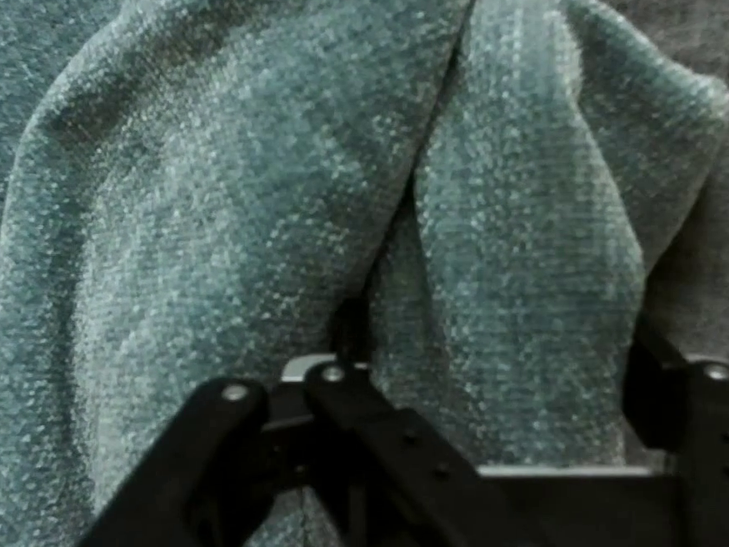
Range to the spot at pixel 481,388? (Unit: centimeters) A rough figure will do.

Approximately 14 centimeters.

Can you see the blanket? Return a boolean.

True

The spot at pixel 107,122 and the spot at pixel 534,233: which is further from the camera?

The spot at pixel 107,122.

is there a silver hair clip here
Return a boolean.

False

